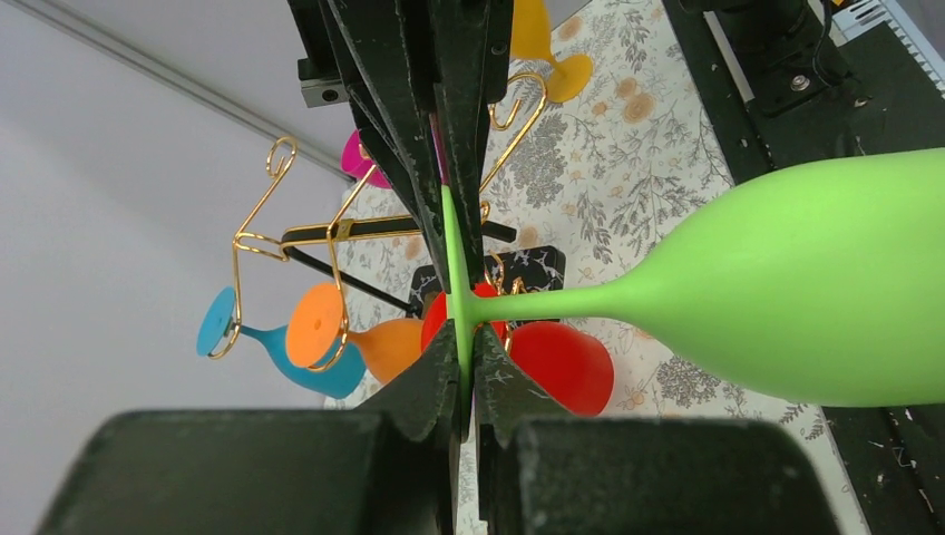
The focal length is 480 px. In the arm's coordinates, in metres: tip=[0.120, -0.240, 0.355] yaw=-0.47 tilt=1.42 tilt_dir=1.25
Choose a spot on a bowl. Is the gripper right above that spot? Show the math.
Bowl: at (826, 280)
Where the gripper would land: (771, 446)
Offset right in the image: about 0.089 m
Offset up in the image: about 0.001 m
Image right, in the arm's axes = (cos(yaw), sin(yaw)) = (cos(-0.47), sin(-0.47)) = (0.892, -0.453)
Image up, in the arm's axes = (-sin(yaw), cos(yaw)) = (0.453, 0.892)
Move = offset right * image right + offset up * image up = 0.089 * (0.892, -0.453) + 0.001 * (0.453, 0.892) = (0.080, -0.039) m
New position = tip + move = (0.120, -0.240) + (0.080, -0.039) = (0.200, -0.279) m
Distance to move = sqrt(0.080^2 + (-0.039)^2) = 0.089 m
Lined up (within 0.02 m)? 0.089 >= 0.02, so no
